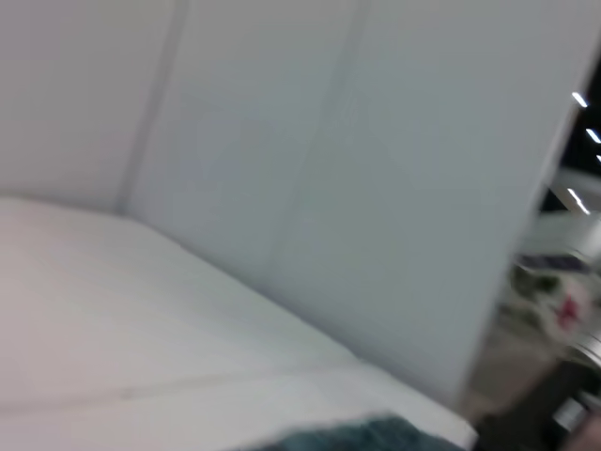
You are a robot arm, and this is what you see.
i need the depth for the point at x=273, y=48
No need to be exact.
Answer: ~110 cm
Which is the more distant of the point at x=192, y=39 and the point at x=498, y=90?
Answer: the point at x=192, y=39
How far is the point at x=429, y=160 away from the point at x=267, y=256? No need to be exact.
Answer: ~35 cm
